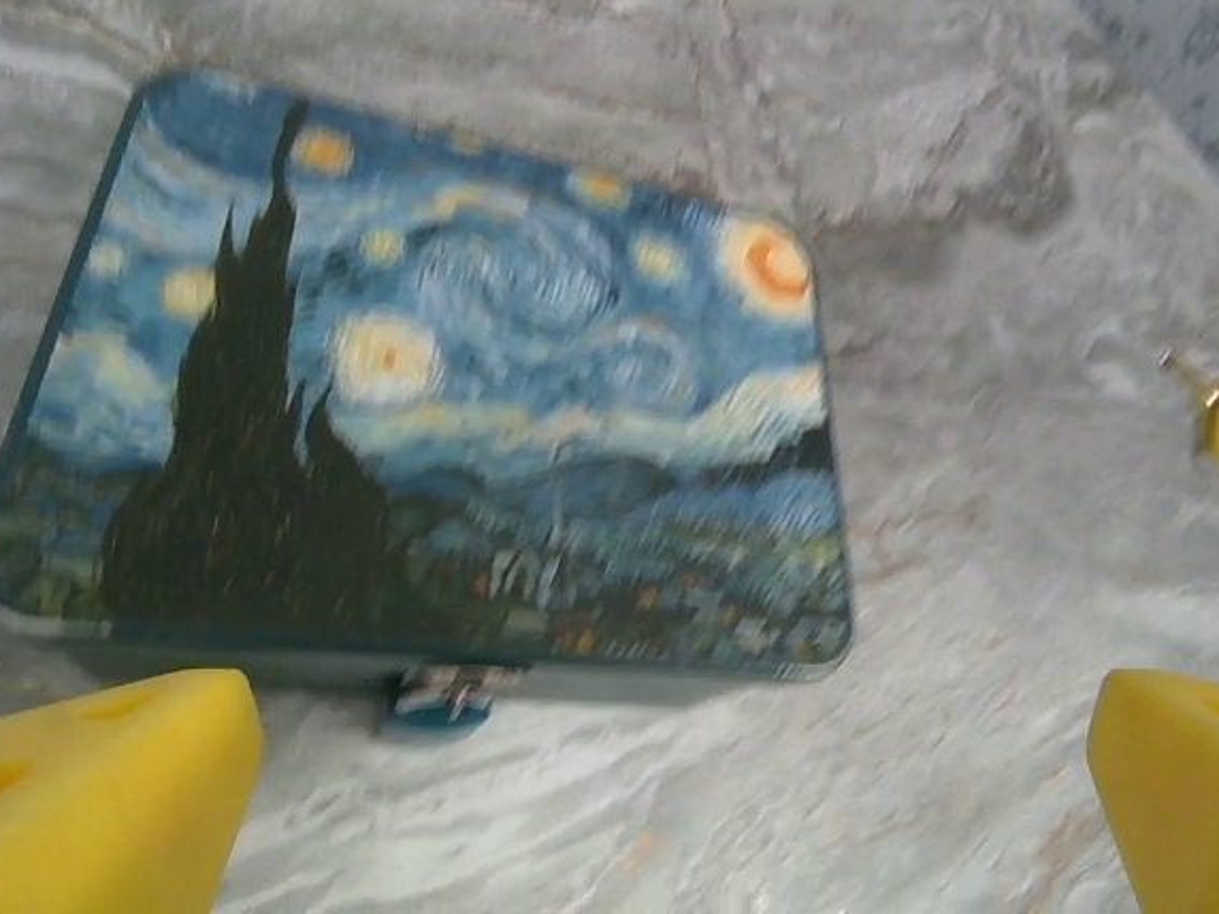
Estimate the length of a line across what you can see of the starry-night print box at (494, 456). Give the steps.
Physical span ≈ 17.6 cm
Edge pixels: (41, 337), (849, 550)
Apparent span = √((849 - 41)² + (550 - 337)²) = 836 px
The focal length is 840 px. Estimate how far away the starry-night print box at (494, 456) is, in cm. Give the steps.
Distance = focal length × physical span / apparent span = 840 × 17.6 / 836 = 17.7 cm
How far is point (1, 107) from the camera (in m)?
0.24
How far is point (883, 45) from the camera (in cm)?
44.9
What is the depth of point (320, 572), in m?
0.15
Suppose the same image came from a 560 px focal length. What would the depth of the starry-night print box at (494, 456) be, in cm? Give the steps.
Distance = focal length × physical span / apparent span = 560 × 17.6 / 836 = 11.8 cm
